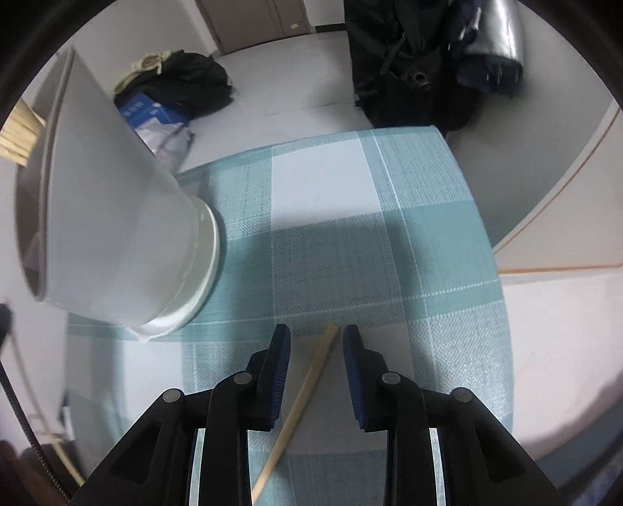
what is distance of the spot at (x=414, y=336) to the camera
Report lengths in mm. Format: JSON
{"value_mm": 119}

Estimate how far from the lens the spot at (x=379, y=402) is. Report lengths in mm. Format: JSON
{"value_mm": 70}

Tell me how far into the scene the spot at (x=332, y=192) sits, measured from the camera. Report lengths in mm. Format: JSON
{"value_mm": 159}

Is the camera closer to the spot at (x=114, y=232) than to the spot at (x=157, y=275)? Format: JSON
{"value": true}

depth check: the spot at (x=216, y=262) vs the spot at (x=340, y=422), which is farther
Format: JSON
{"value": "spot at (x=216, y=262)"}

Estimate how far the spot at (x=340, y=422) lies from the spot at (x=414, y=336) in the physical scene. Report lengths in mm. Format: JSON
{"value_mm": 62}

